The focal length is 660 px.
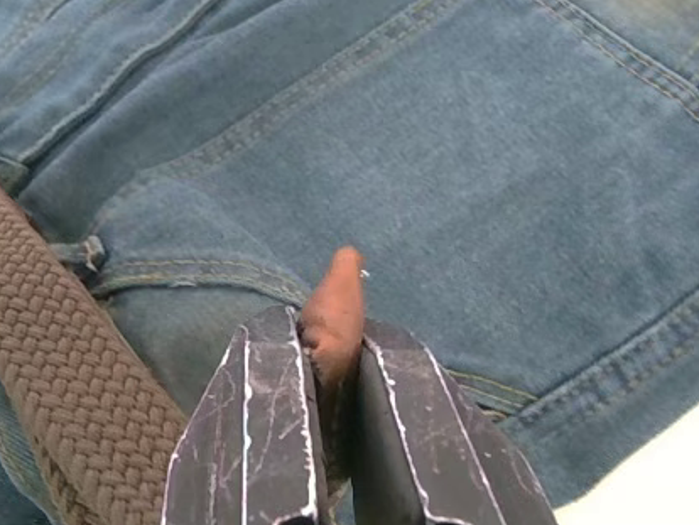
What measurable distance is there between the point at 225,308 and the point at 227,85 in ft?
0.322

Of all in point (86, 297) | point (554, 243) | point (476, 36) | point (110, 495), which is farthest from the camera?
point (476, 36)

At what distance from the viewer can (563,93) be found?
0.241 metres

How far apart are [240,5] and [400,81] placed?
78mm

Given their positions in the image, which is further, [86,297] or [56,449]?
[86,297]

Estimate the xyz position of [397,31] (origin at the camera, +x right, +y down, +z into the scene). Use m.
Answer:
(0.018, -0.089, 0.257)

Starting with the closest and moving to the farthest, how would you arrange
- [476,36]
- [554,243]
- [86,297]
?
[86,297] < [554,243] < [476,36]

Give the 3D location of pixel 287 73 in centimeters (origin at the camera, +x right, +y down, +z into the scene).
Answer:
(-2.4, -7.3, 25.2)

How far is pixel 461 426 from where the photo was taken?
0.072 meters

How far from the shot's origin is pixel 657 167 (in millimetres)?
224

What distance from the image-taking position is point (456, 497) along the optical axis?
0.205ft

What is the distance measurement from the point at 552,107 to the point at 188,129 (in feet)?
0.430

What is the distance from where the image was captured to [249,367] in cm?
7.4

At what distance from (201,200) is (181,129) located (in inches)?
1.35

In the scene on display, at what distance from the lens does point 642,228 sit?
214mm

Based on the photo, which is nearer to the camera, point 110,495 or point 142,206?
point 110,495

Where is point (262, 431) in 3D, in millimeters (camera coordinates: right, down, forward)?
(-9, 17, 66)

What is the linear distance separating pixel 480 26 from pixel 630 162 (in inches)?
3.05

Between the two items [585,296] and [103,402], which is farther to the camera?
[585,296]

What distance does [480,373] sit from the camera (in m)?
0.195

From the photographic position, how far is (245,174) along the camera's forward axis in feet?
0.765

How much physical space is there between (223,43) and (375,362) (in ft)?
0.692

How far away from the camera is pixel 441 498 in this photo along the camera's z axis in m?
0.062
